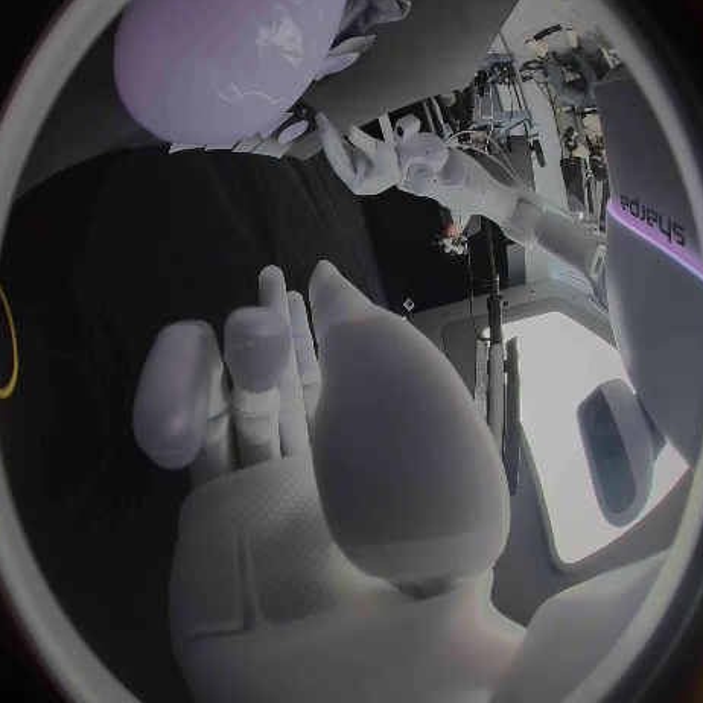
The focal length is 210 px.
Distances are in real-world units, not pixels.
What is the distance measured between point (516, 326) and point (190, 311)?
2.736 meters

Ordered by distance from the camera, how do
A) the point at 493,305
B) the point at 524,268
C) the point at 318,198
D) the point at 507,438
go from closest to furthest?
the point at 507,438 < the point at 493,305 < the point at 318,198 < the point at 524,268

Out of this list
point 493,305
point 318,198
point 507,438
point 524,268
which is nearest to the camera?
point 507,438

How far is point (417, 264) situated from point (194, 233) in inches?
109.05

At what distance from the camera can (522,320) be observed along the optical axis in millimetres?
1873

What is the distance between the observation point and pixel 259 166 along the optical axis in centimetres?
84.9

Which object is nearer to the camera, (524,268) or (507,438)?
(507,438)

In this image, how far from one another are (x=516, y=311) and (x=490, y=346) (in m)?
2.272

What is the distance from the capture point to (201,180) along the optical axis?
536 mm

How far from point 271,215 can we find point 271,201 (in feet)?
0.244

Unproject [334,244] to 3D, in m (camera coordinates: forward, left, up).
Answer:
(1.628, 0.146, 0.723)

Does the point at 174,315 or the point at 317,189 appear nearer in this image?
the point at 174,315

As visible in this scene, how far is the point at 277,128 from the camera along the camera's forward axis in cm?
35.2

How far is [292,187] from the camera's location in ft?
3.749

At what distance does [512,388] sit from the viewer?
475 mm

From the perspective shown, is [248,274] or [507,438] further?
[248,274]

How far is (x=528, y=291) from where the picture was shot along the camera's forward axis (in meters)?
2.180

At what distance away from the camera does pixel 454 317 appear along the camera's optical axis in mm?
2570

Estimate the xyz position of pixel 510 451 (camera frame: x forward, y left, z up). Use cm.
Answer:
(40.9, -40.6, -20.5)

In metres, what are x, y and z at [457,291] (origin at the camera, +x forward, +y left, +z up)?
(2.718, -1.547, 0.699)

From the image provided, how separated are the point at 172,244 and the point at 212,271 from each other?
0.541ft

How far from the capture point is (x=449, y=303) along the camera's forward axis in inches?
111.50

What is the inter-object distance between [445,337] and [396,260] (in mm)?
1143
